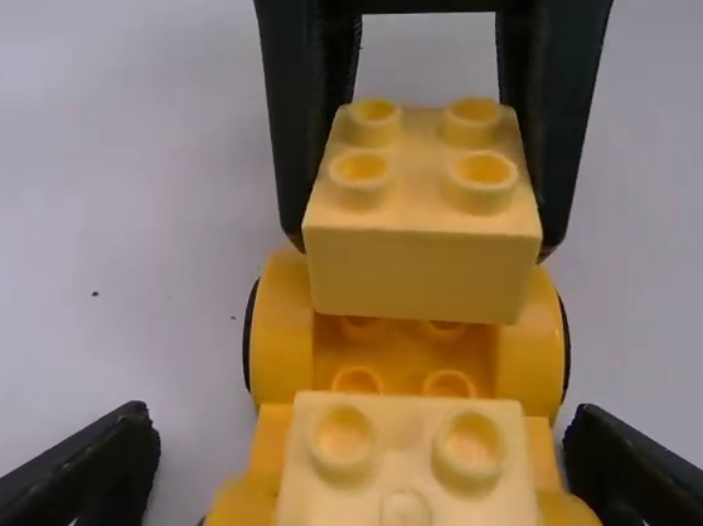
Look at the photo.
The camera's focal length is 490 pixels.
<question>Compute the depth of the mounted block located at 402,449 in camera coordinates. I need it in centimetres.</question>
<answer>6.5 centimetres.</answer>
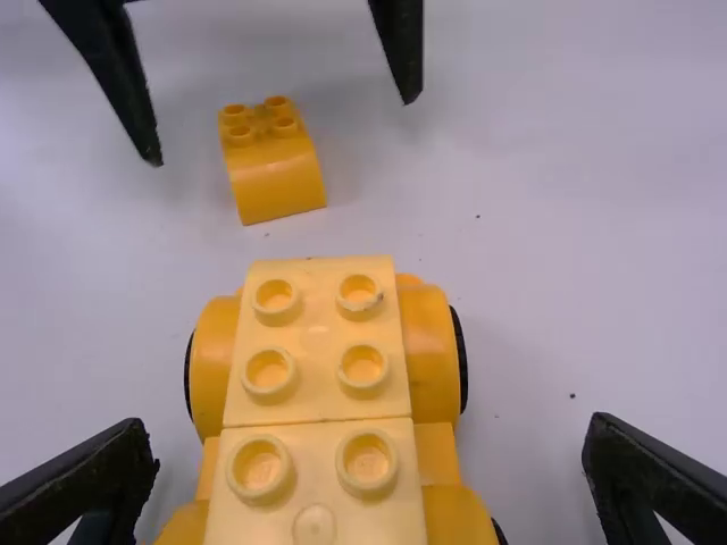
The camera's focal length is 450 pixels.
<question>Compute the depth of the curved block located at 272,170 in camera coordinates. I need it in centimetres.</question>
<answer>15.7 centimetres.</answer>
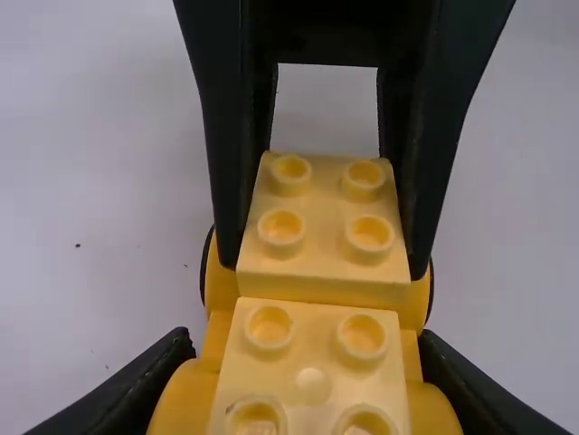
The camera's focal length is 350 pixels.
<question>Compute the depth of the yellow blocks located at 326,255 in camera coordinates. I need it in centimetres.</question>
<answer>7.0 centimetres.</answer>
